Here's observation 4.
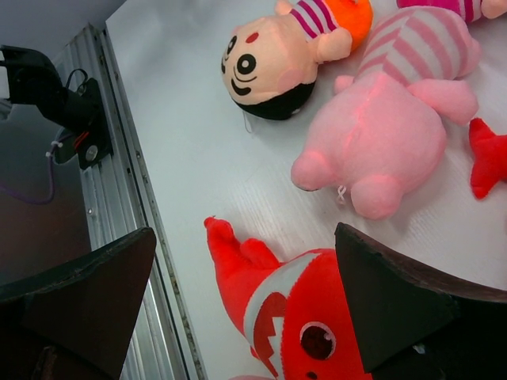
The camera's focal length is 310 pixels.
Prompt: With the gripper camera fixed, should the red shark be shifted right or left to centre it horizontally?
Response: left

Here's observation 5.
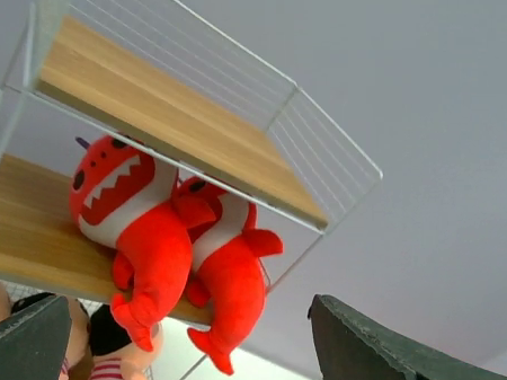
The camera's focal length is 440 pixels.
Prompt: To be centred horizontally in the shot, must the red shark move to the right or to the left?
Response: right

